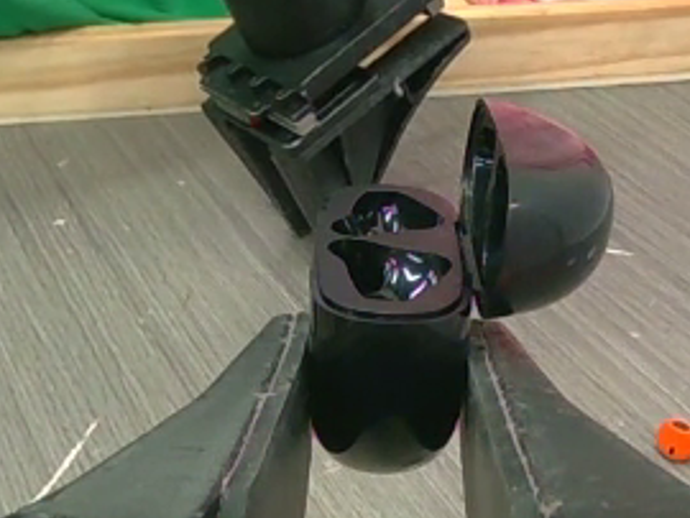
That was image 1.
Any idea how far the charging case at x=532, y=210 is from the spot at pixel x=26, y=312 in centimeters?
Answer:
36.8
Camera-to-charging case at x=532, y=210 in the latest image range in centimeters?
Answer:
11.9
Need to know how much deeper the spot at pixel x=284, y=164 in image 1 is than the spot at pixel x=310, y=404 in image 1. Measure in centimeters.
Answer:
28.7
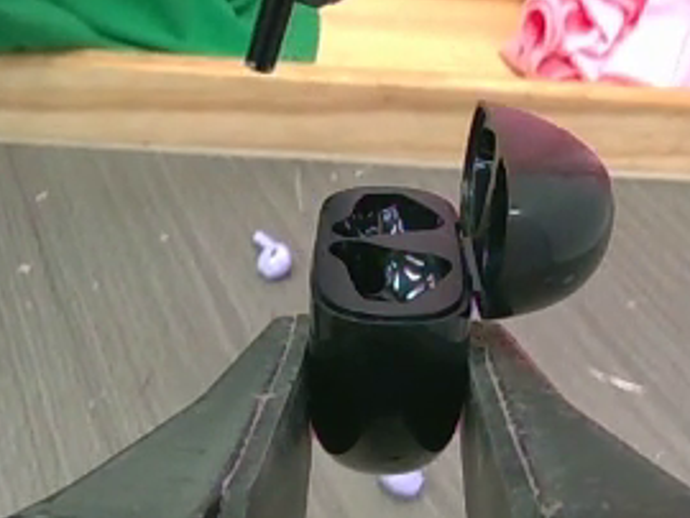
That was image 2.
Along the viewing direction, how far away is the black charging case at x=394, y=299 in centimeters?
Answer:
12.1
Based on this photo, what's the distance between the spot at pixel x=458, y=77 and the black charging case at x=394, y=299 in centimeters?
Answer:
42.4
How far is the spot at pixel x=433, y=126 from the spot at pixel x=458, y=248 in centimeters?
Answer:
41.8
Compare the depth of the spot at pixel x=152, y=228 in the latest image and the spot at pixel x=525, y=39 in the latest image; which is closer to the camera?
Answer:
spot at pixel x=152, y=228 in the latest image
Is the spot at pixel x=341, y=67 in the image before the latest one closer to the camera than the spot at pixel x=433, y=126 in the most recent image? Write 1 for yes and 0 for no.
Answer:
1
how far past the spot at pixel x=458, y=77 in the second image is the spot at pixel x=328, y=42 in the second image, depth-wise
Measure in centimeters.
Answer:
12.4
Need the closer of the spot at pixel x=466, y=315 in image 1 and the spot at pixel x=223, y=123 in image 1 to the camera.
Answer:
spot at pixel x=466, y=315 in image 1
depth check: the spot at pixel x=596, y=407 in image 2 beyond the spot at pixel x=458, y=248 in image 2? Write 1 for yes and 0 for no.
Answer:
1
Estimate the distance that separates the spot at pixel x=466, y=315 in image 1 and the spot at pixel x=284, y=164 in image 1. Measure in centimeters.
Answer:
30.2
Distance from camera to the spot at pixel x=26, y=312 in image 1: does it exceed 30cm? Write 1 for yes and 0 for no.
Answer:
1
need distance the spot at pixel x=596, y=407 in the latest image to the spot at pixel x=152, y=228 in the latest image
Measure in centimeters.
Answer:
22.5
